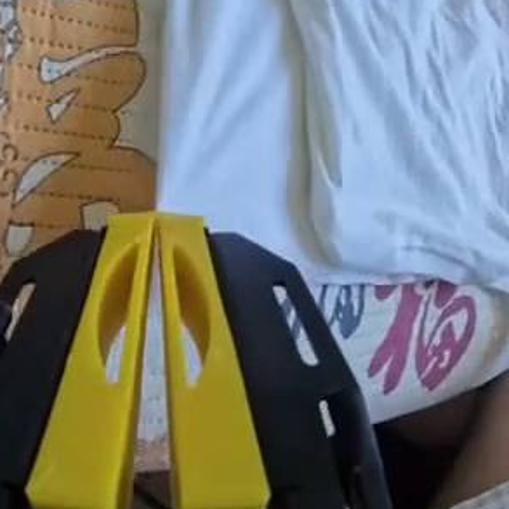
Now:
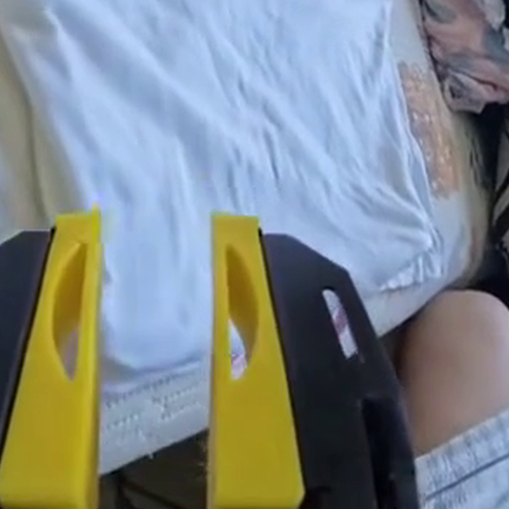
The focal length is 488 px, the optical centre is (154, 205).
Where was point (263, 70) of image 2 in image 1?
[431, 144]
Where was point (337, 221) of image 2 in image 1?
[464, 279]
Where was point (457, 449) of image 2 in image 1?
out of view
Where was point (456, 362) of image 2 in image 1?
out of view
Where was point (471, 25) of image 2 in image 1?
out of view
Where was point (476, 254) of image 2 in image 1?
out of view
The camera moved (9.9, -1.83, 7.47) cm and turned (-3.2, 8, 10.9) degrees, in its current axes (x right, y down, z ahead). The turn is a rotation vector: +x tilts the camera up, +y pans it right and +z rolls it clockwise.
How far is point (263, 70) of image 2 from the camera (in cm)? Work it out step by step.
Match in image 1: (431, 144)
Lens distortion: too large to triangulate
Depth by eye ≈ 37.1 cm
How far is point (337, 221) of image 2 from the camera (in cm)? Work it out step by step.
Match in image 1: (464, 279)
Lens distortion: too large to triangulate
Depth by eye ≈ 40.1 cm
